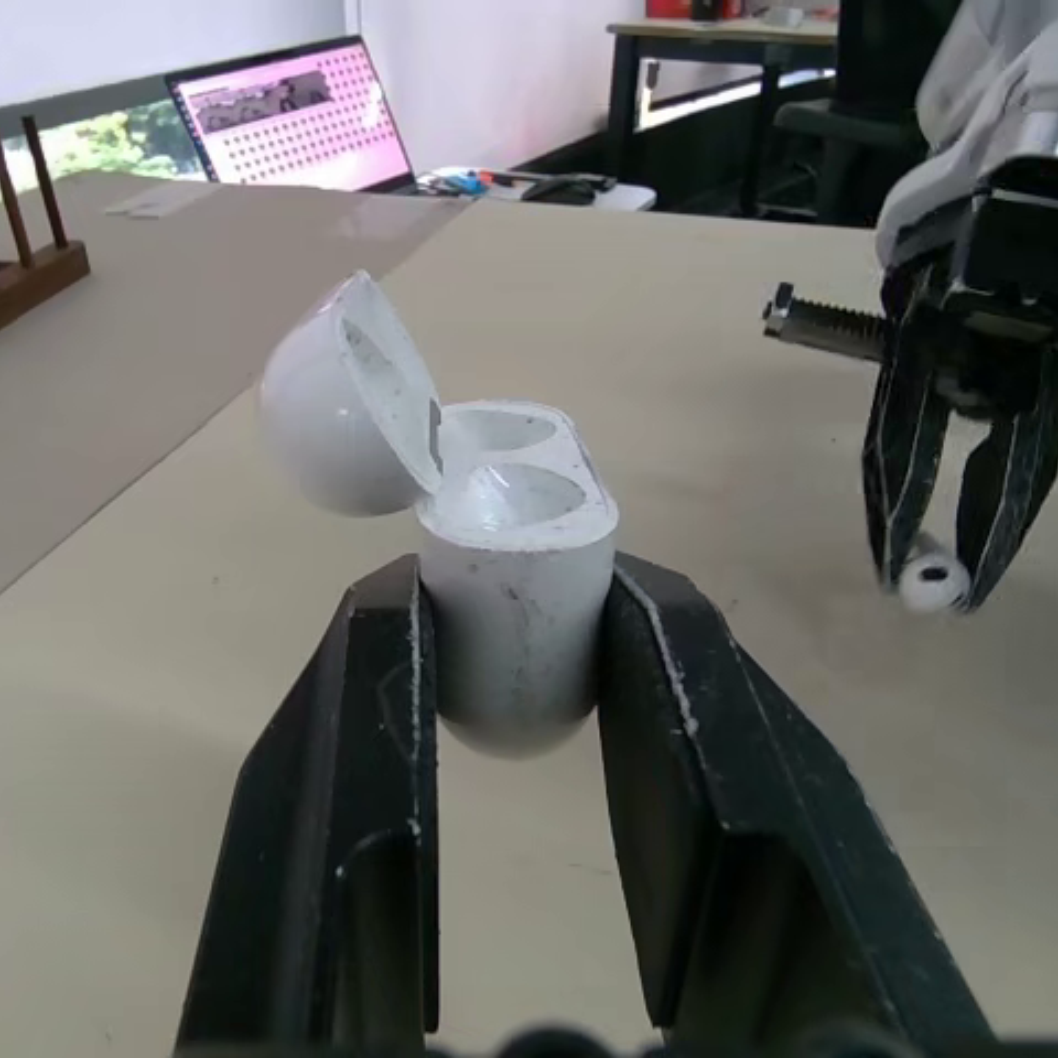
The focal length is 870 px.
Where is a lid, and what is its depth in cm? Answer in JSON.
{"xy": [349, 408], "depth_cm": 8.2}
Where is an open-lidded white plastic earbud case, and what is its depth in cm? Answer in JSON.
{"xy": [497, 479], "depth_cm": 9.2}
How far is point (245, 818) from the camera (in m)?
0.065
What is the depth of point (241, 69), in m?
1.027
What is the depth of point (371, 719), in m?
0.067
